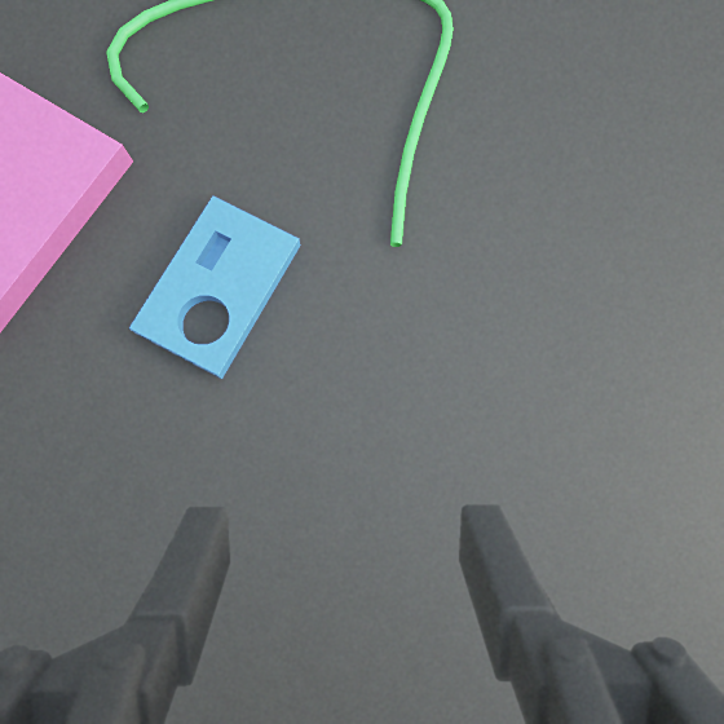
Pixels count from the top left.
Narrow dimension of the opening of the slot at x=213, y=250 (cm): 1.1
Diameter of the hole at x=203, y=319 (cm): 2.9
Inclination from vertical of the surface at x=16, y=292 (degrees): 1
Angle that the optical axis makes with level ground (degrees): 77
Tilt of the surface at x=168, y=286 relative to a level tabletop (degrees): 0
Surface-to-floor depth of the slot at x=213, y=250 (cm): 0.8
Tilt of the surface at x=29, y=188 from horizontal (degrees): 0
